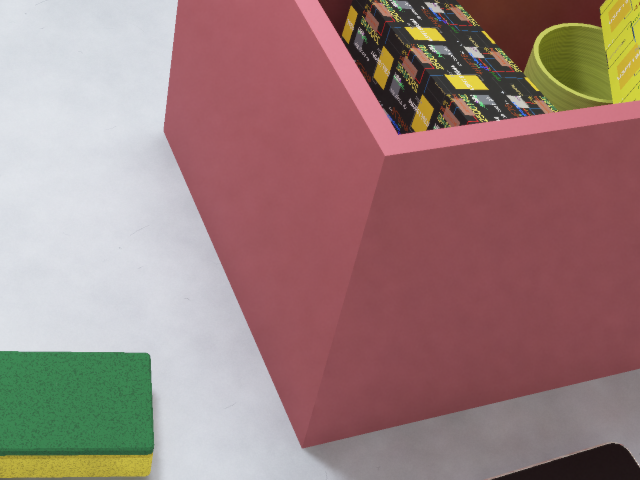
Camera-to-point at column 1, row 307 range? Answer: Approximately 731mm.
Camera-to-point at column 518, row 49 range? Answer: Approximately 911mm.
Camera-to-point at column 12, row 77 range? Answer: Approximately 866mm.
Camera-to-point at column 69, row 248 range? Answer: Approximately 770mm.
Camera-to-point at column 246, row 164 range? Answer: Approximately 710mm.
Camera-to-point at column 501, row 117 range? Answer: Approximately 698mm.
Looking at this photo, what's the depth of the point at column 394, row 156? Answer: Looks like 546mm.
